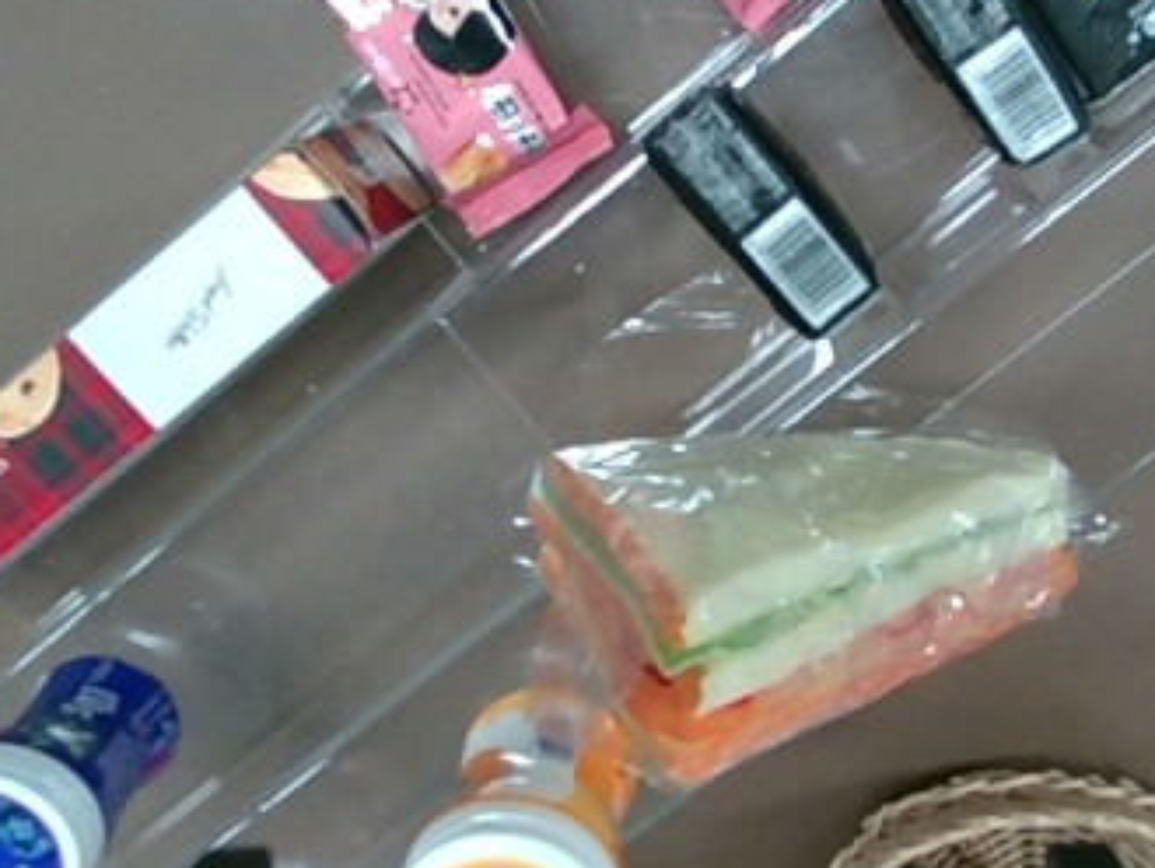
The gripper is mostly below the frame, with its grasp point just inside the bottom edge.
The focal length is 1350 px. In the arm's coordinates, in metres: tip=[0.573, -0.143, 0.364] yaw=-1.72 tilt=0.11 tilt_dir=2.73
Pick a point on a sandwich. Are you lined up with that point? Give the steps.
Sandwich: pixel (810, 551)
Where the gripper would land: (762, 312)
Error right in the picture ≈ 0.016 m
Error up in the picture ≈ -0.015 m
Picture right, in the arm's axes = (cos(yaw), sin(yaw)) = (cos(-1.72), sin(-1.72)) = (-0.149, -0.989)
Picture up, in the arm's axes = (-sin(yaw), cos(yaw)) = (0.989, -0.149)
Move = error right × picture right + error up × picture up = 0.016 × (-0.149, -0.989) + (-0.015) × (0.989, -0.149) = (-0.017, -0.014) m
Target = tip + move = (0.573, -0.143) + (-0.017, -0.014) = (0.556, -0.157) m
Distance to move = √((-0.017)² + (-0.014)²) = 0.022 m
Lined up (within 0.02 m)? 0.022 ≥ 0.02, so no
